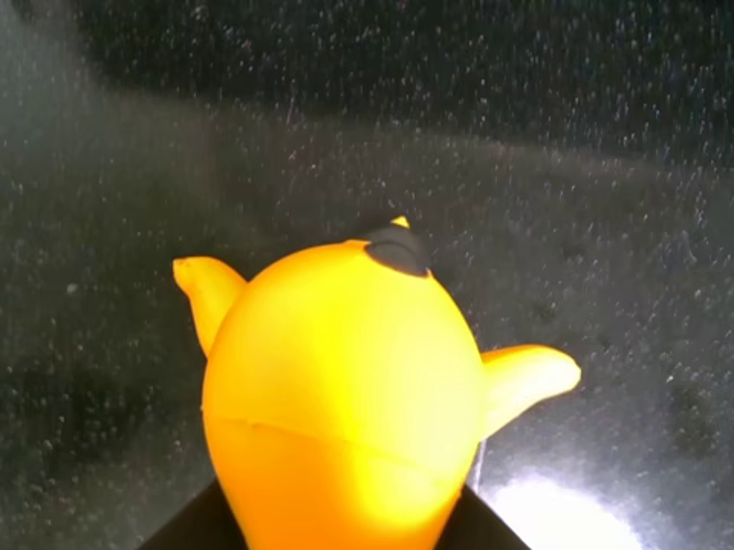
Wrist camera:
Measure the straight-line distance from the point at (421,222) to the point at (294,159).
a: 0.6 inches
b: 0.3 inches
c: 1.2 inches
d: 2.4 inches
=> d
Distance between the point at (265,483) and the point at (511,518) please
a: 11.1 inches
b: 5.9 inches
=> b
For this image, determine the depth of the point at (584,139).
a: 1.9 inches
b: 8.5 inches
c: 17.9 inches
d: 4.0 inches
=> b
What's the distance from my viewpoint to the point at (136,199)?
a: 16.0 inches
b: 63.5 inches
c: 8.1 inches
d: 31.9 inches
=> c
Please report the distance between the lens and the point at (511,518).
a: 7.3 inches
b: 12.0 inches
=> a
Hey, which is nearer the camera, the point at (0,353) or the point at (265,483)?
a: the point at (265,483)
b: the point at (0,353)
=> a
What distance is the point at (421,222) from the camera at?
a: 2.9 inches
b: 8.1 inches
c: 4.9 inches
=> b
